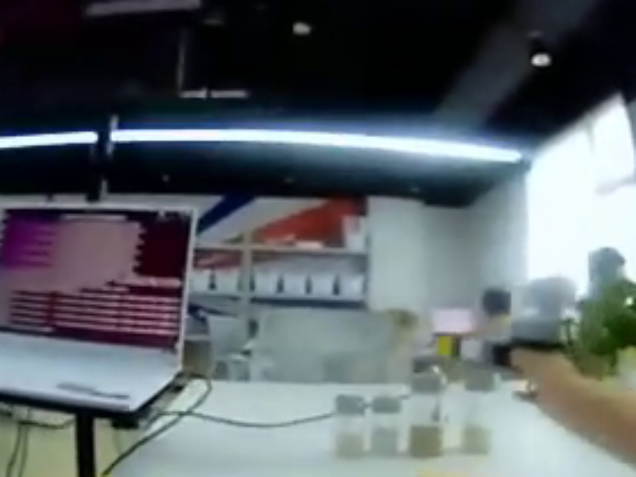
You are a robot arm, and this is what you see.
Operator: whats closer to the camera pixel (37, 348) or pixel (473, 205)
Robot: Pixel (37, 348)
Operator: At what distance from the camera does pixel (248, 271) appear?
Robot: 5.49 meters
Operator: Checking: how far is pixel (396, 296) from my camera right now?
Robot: 5.53 meters
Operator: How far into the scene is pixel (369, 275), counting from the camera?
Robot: 5.58 meters
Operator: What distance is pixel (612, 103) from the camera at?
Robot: 3.24 meters
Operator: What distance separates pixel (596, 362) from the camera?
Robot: 1.16 meters
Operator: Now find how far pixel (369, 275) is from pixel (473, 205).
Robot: 1.71 meters
